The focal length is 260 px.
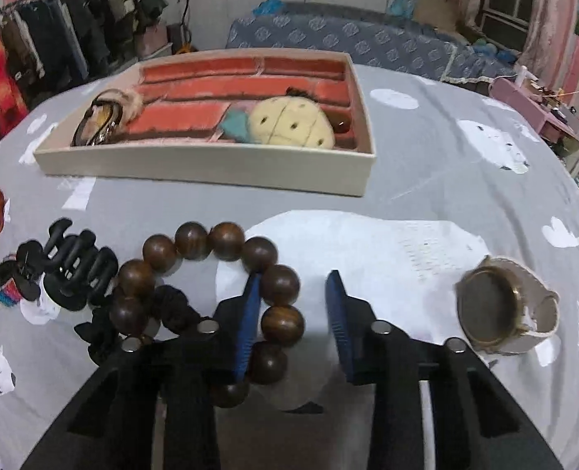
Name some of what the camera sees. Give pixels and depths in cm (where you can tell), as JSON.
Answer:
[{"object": "brown wooden bead bracelet", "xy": [191, 240]}, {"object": "black scrunchie", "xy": [166, 308], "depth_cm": 10.4}, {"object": "beige tray", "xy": [207, 163], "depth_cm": 15.5}, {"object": "beige watch", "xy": [503, 308]}]

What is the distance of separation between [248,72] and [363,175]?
0.856 ft

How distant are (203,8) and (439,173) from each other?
3.528 metres

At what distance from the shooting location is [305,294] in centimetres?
12.6

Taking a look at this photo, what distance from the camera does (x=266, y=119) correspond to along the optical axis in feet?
0.493

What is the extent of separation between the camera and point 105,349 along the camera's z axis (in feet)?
0.293

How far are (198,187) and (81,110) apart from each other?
238mm

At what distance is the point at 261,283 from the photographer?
11.7 centimetres

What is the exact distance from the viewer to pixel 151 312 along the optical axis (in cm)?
10.7

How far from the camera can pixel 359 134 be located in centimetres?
18.0

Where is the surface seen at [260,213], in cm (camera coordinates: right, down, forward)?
(-1.8, -1.3, 15.7)

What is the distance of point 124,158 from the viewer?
0.157m

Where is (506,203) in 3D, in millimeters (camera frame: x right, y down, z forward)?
(186, -23, 161)

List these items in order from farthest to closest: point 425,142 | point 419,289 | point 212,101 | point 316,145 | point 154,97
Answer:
point 154,97 → point 212,101 → point 425,142 → point 316,145 → point 419,289

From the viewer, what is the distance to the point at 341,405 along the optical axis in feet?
0.306

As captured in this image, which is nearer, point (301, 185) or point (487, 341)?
point (487, 341)

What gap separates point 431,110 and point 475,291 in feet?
0.778

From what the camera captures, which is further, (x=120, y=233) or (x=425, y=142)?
(x=425, y=142)
